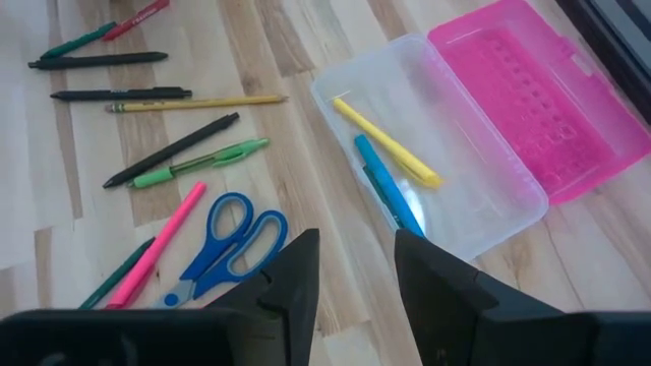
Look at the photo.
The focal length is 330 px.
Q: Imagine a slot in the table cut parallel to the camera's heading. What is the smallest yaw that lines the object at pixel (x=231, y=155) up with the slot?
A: about 65°
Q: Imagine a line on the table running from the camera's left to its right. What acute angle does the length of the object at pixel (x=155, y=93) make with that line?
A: about 3°
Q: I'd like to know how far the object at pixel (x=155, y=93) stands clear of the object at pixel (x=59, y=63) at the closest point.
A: about 3.1 centimetres
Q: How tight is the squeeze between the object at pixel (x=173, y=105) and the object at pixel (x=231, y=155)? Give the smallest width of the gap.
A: about 4.3 centimetres
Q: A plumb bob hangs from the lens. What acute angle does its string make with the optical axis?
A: about 19°
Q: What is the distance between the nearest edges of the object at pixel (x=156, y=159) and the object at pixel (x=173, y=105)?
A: about 1.4 centimetres
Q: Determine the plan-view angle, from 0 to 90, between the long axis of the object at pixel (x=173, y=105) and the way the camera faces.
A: about 82°
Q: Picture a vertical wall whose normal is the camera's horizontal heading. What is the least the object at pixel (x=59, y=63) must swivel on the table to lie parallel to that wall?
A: about 6°
